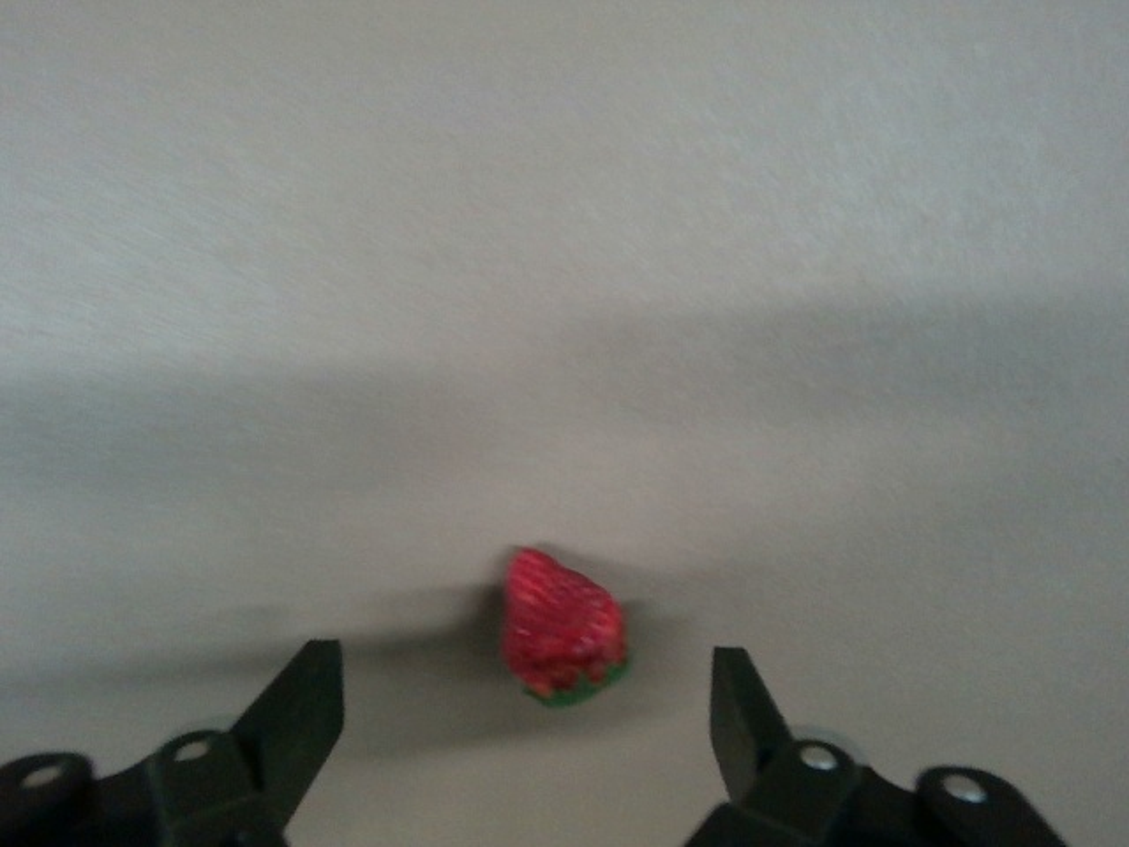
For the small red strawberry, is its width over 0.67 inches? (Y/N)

Y

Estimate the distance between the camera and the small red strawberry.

approx. 6.4 inches

